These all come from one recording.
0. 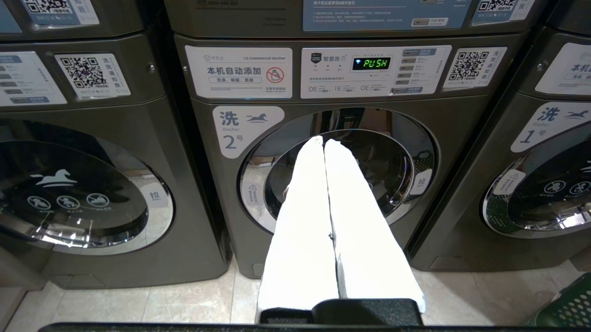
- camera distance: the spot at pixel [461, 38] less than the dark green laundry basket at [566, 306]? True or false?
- True.
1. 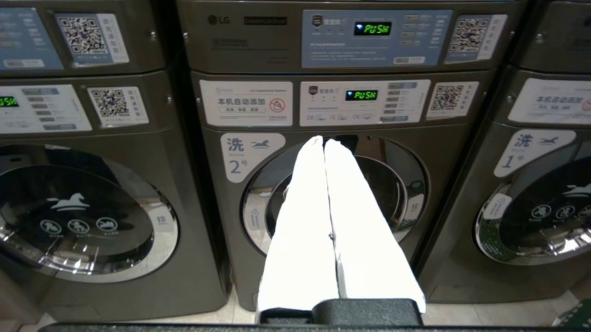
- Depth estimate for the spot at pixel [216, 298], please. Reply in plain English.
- Close to 45.7 inches.
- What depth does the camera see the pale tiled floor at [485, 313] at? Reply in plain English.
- 48.2 inches, roughly.
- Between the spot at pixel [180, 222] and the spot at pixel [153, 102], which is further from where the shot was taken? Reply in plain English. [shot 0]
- The spot at pixel [180, 222] lies farther out.
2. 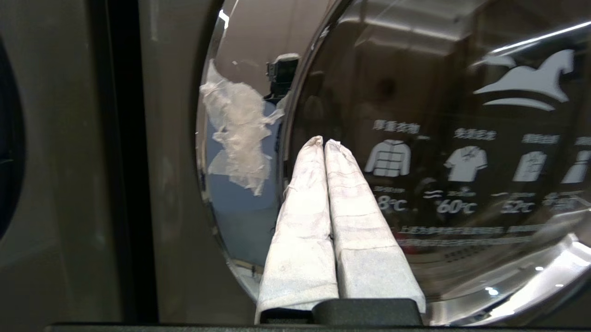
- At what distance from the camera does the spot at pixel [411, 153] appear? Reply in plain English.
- That's 9.1 inches.
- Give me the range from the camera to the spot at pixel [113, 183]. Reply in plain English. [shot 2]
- Somewhere near 12.3 inches.
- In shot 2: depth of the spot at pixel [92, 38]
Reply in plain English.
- 10.4 inches or so.
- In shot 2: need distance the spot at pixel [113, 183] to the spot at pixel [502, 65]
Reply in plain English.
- Roughly 14.1 inches.
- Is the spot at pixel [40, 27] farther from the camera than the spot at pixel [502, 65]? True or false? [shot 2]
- True.
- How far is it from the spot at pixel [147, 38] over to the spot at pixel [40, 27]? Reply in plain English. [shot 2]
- Close to 3.6 inches.
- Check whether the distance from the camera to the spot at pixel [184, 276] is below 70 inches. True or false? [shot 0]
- True.
